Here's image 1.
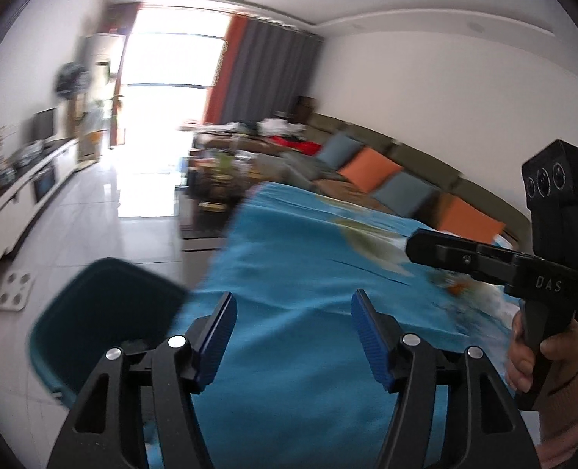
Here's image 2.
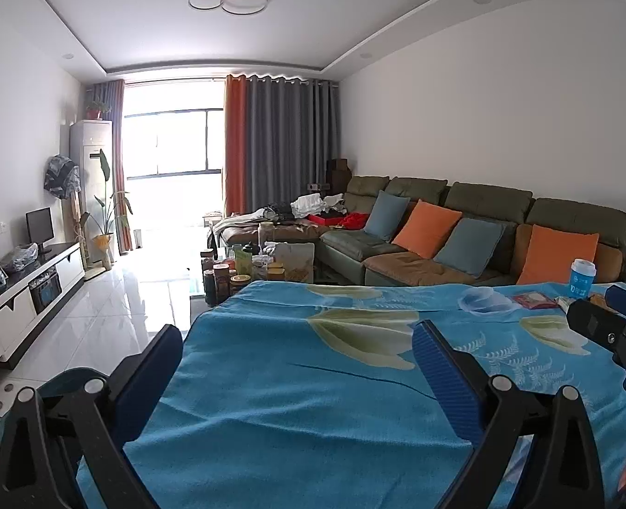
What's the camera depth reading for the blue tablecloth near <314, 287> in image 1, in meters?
0.22 meters.

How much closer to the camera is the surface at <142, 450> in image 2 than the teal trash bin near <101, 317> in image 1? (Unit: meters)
0.07 meters.

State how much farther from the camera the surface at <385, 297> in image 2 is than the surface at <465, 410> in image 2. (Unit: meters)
0.37 meters.

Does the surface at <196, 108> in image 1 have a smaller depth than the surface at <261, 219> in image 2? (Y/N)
N.

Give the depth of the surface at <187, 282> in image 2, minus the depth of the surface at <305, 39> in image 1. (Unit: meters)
-0.38 meters.

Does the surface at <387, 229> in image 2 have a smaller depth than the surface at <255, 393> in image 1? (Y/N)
N.

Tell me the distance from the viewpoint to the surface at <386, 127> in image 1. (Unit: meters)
2.16 meters.

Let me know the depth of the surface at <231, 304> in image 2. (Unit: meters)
0.39 meters.

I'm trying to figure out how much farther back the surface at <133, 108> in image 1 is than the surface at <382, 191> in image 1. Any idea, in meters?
0.85 meters.

